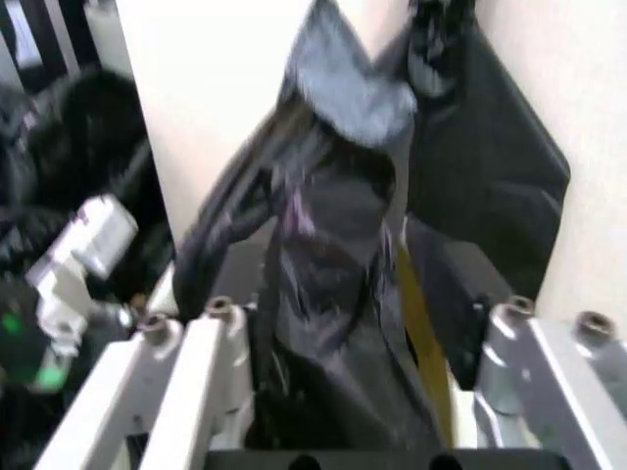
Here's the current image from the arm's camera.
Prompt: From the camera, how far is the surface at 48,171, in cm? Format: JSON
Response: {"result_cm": 59.5}

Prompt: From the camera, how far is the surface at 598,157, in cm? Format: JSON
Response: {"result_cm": 30.6}

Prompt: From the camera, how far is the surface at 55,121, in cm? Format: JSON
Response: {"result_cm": 59.9}

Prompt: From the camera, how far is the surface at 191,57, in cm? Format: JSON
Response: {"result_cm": 53.7}

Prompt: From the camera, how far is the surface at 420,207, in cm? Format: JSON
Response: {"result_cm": 40.0}

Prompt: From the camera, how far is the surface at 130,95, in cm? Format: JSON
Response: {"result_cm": 69.8}

